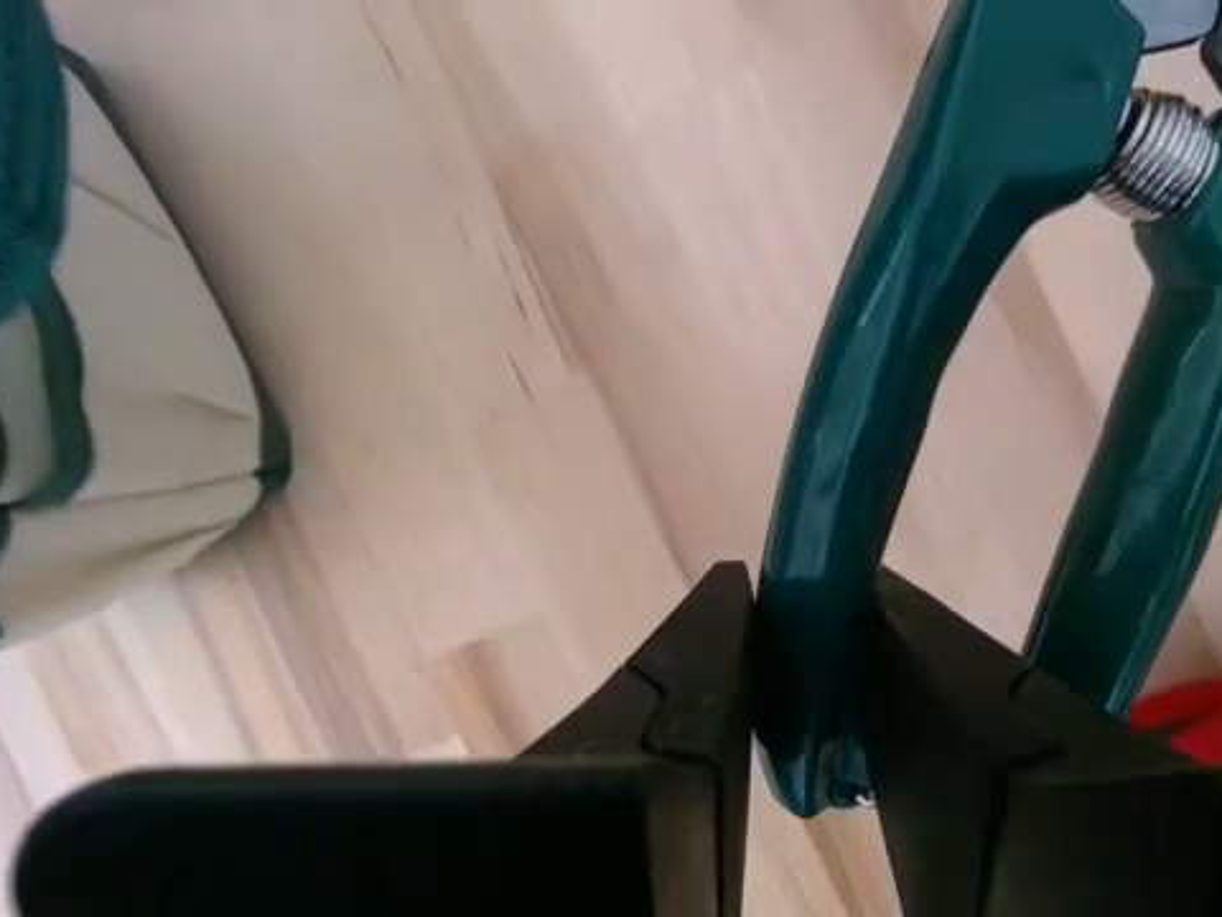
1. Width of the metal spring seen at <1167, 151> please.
1.0 cm
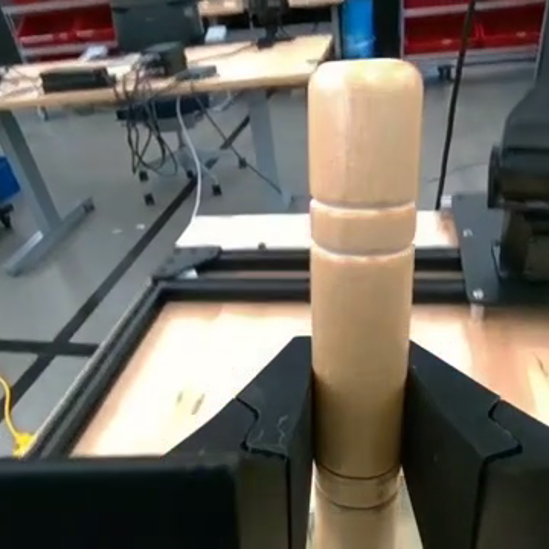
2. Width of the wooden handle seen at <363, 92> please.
1.6 cm
